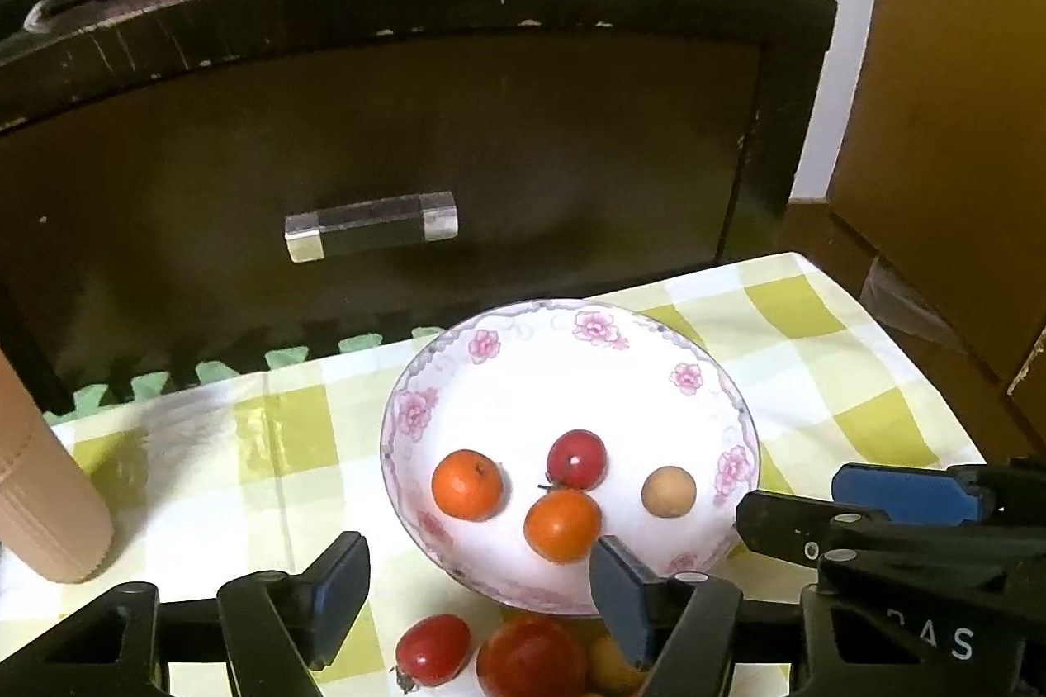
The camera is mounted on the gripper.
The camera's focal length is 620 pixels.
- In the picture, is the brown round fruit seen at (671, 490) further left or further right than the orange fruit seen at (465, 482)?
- Right.
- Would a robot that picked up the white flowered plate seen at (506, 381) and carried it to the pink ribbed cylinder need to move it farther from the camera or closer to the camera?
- Closer.
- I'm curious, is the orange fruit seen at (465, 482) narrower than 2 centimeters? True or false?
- False.
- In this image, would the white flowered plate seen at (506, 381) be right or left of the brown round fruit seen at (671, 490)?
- Left.
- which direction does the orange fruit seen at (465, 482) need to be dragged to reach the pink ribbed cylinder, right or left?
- Left.
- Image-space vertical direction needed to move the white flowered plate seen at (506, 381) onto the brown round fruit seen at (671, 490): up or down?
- Down.
